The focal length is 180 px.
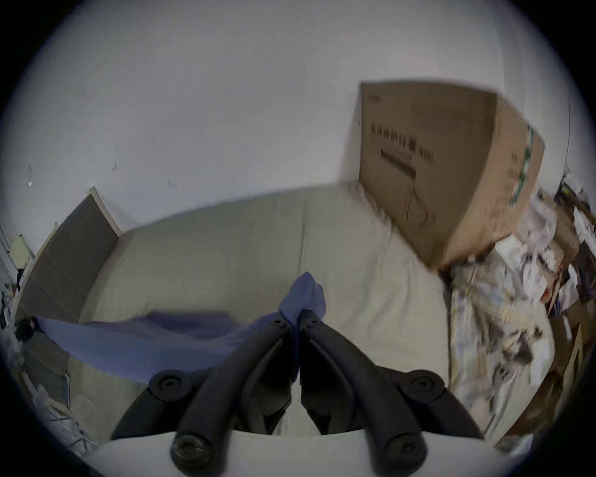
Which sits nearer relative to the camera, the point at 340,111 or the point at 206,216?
the point at 340,111

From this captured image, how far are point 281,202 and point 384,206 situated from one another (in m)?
0.431

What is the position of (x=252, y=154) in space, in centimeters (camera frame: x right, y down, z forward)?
(-19.9, -36.5, 70.5)

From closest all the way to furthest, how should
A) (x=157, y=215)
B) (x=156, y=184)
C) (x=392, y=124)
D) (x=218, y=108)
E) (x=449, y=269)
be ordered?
(x=449, y=269) < (x=392, y=124) < (x=218, y=108) < (x=156, y=184) < (x=157, y=215)

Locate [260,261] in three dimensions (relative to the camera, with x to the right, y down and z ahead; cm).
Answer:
(-11.0, 6.9, 51.5)

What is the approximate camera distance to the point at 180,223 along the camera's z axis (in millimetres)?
735

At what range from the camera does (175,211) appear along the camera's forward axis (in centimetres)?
82.2

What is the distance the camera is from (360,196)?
2.404 feet

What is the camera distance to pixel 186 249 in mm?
592

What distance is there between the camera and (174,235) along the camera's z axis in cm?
66.9

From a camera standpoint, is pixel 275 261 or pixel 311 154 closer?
pixel 275 261

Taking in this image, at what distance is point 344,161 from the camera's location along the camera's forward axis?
786mm

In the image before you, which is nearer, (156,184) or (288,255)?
(288,255)

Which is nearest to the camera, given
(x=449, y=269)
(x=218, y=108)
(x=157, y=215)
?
(x=449, y=269)

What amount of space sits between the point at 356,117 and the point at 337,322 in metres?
0.789

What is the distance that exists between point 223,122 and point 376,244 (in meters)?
0.739

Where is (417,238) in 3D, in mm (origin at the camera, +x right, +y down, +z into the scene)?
(369, -1, 475)

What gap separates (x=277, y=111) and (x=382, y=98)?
0.407 meters

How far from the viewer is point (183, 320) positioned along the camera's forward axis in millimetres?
371

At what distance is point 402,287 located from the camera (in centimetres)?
40.1

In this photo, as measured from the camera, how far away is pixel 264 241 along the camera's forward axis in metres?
0.581

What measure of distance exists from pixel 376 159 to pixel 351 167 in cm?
18.5

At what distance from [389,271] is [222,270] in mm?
481
